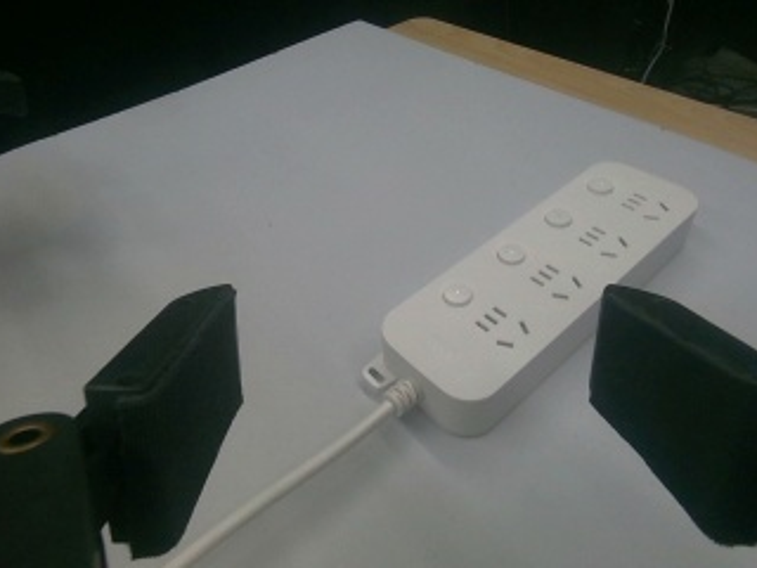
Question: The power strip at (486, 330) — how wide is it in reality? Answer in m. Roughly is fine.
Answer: Around 0.07 meters, I'd say.

